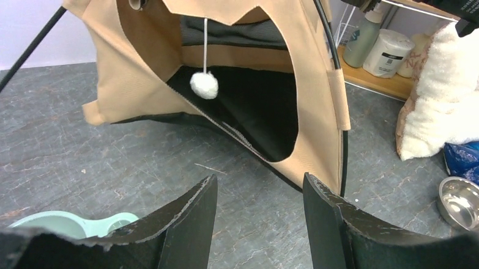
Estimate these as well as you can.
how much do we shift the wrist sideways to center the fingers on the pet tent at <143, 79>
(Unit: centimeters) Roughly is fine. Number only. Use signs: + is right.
-15
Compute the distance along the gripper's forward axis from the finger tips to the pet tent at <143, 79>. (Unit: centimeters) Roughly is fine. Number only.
20
